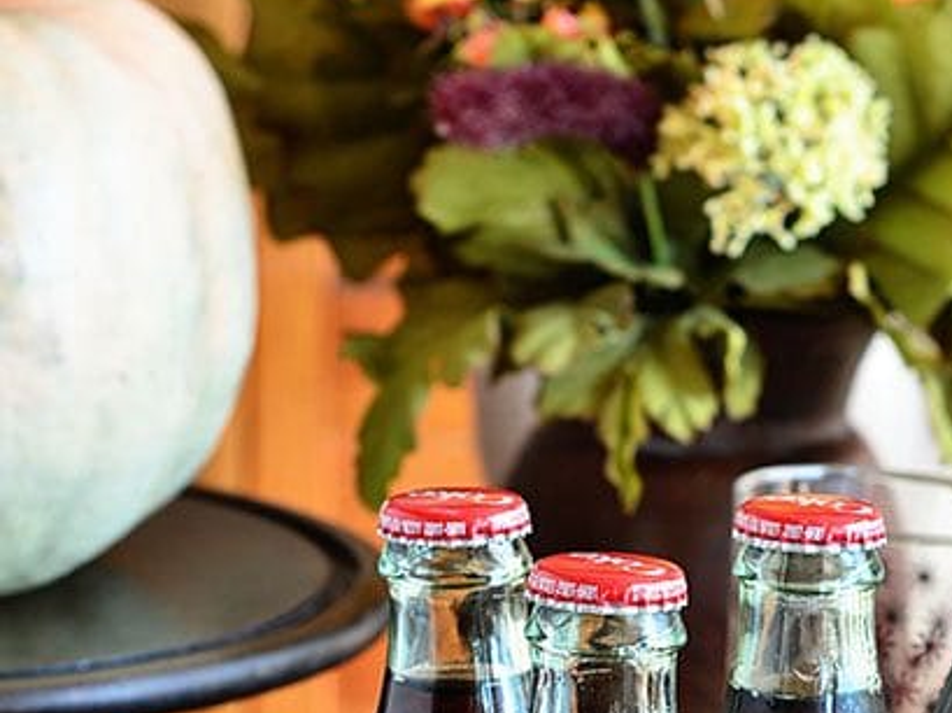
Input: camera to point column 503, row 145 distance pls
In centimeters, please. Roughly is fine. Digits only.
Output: 117
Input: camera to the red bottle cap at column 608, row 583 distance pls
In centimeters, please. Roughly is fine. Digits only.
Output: 81
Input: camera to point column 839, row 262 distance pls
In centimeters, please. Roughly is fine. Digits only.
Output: 120
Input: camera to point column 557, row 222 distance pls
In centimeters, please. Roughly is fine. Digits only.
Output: 119
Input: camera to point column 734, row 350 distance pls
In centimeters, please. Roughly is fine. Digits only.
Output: 118
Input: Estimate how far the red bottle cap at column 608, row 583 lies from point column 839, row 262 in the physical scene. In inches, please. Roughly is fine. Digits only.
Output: 16
